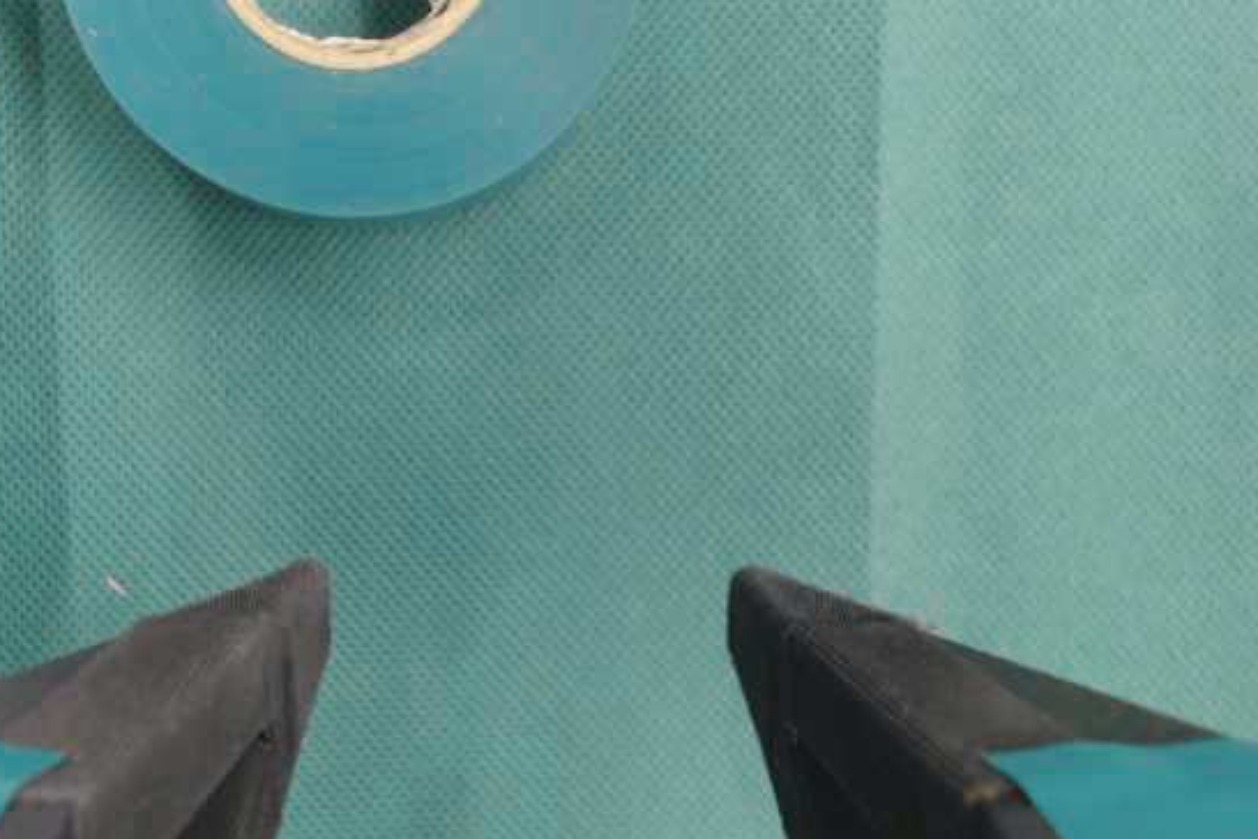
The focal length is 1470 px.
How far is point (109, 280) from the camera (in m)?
0.193
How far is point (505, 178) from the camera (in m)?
0.176
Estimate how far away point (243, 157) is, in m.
0.175
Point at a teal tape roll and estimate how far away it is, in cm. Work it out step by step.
Location: (406, 125)
Opposite edges: (123, 108), (584, 108)
Apparent size = 584 − 123 = 461 px
Actual size ≈ 5.5 cm
Distance = focal length × actual size / apparent size = 1470 × 5.5 / 461 = 17.5 cm
